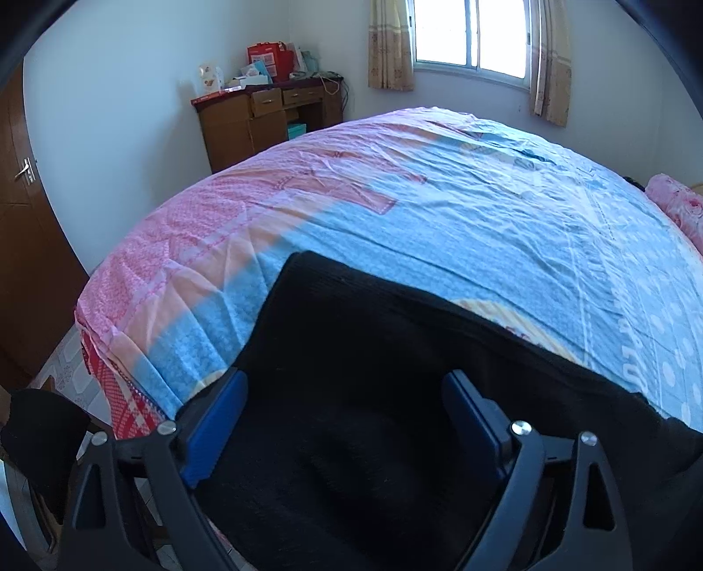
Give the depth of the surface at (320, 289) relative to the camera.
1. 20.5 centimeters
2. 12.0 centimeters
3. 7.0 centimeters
2.
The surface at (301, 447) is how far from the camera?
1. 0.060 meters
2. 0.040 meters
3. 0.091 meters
3.
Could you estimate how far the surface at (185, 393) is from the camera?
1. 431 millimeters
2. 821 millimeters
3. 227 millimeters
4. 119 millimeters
4.
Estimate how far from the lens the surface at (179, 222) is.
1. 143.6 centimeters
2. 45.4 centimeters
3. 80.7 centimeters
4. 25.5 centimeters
4.
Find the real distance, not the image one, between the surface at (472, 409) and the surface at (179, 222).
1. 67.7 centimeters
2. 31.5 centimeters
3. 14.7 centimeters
2.
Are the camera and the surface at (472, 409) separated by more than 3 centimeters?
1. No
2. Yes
2.
